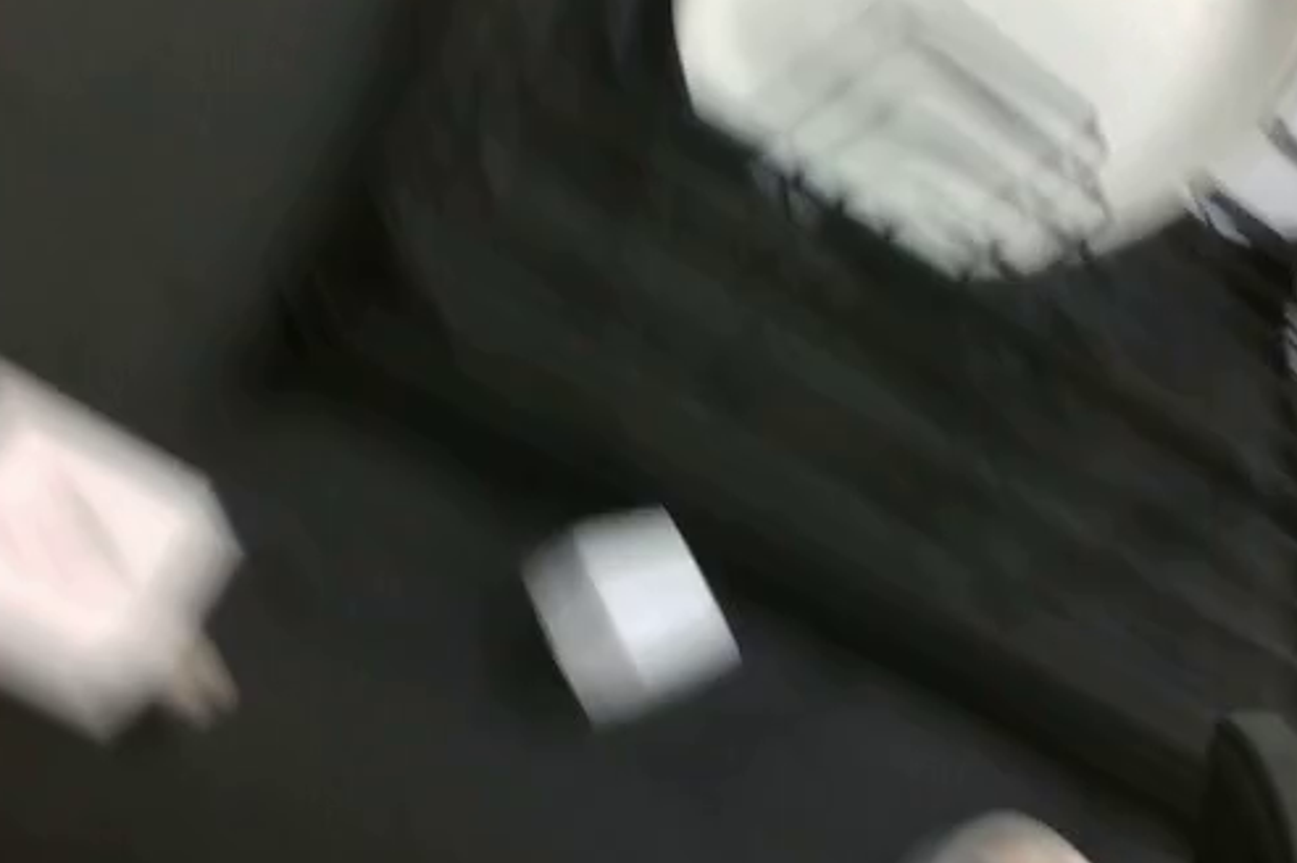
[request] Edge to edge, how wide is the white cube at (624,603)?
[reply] around 4.6 centimeters
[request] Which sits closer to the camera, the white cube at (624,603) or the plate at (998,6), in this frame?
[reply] the white cube
